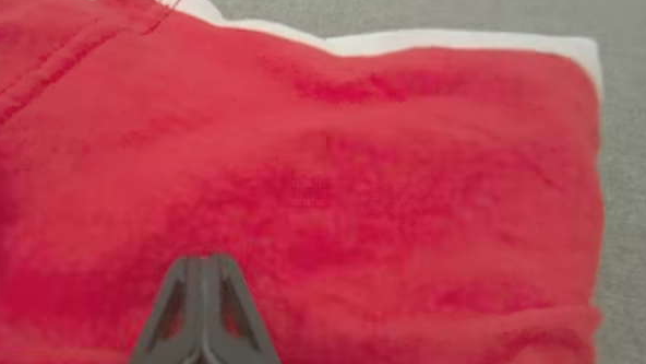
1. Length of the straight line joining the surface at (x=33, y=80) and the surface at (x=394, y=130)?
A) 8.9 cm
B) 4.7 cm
A)
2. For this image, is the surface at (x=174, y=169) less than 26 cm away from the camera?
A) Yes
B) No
A)
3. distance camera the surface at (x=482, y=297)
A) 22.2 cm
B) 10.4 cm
B)
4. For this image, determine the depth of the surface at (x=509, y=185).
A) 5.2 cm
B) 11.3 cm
B)
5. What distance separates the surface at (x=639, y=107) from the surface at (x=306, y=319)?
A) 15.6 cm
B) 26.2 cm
A)
